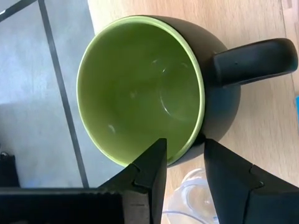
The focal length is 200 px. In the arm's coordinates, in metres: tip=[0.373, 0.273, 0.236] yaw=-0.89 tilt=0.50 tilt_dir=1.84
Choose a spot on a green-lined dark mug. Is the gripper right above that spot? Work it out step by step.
Green-lined dark mug: at (155, 87)
Spot straight below the gripper: (189, 148)
Offset right in the image ≈ -0.046 m
Offset up in the image ≈ 0.032 m
Image right, in the arm's axes = (cos(yaw), sin(yaw)) = (cos(-0.89), sin(-0.89)) = (0.629, -0.777)
Image up, in the arm's axes = (-sin(yaw), cos(yaw)) = (0.777, 0.629)
Move = offset right × image right + offset up × image up = -0.046 × (0.629, -0.777) + 0.032 × (0.777, 0.629) = (-0.004, 0.056) m
New position = tip + move = (0.373, 0.273) + (-0.004, 0.056) = (0.369, 0.329) m
Distance to move = √((-0.004)² + 0.056²) = 0.056 m
Lined up (within 0.02 m)? 0.056 ≥ 0.02, so no
